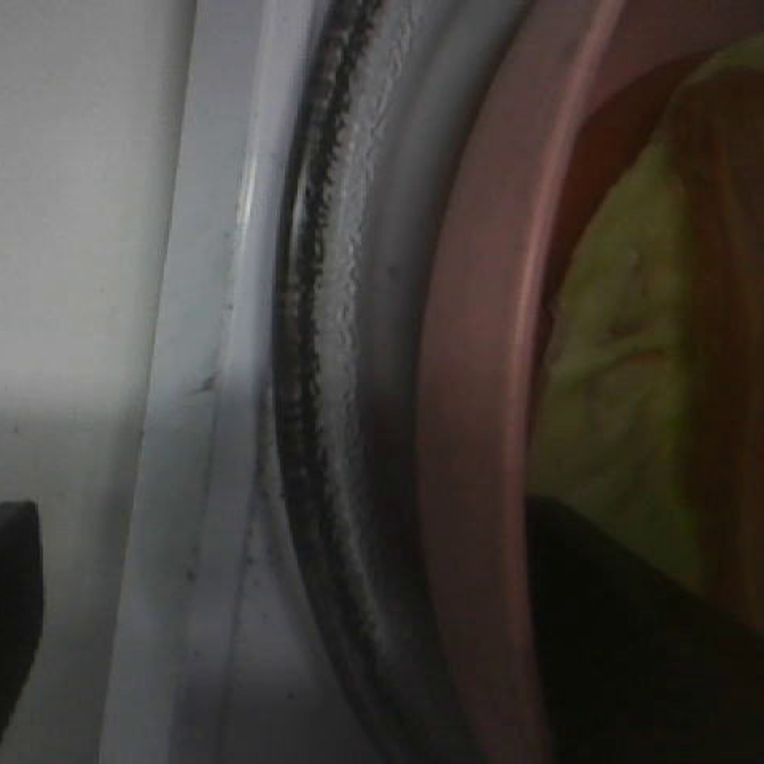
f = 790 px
The planar move that aligns the end effector with the sandwich at column 639, row 303 is 61 mm to the right and 32 mm up.
The forward distance from the fingertips along the gripper's pointing direction to the sandwich at column 639, row 303 is 25 mm.
